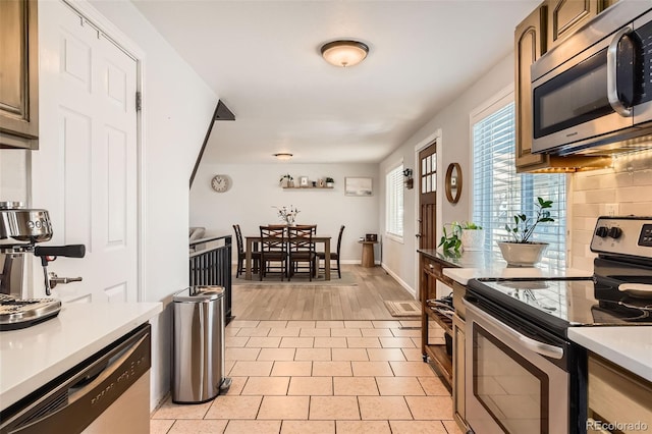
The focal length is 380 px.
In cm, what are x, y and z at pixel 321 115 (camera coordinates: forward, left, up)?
(438, 5, 116)

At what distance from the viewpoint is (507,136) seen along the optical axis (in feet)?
9.19

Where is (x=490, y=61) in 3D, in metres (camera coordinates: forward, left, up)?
(2.80, -1.21, 1.14)

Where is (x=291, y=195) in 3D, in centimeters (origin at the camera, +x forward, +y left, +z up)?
(887, 79, 51)

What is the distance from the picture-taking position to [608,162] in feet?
5.94

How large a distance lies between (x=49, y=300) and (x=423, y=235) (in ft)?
14.3

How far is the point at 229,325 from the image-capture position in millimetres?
4047

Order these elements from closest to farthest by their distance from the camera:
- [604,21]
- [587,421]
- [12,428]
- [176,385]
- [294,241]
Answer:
[12,428] → [587,421] → [604,21] → [176,385] → [294,241]

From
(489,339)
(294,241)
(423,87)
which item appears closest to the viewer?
(489,339)

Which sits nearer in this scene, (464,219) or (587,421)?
(587,421)

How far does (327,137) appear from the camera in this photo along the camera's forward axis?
5664 millimetres

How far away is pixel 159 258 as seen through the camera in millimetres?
2389

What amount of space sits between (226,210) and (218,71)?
614cm

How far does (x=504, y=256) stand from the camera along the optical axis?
2.26 meters

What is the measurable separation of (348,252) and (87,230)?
750 cm

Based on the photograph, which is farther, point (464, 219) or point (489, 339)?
point (464, 219)

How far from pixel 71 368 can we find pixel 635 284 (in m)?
1.86

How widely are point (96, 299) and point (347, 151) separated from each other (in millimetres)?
5671

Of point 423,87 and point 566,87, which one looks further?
point 423,87

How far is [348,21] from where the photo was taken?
220 cm

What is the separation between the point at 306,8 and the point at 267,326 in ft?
10.0

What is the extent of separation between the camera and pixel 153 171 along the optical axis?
7.56 feet

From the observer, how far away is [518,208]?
2.71 m
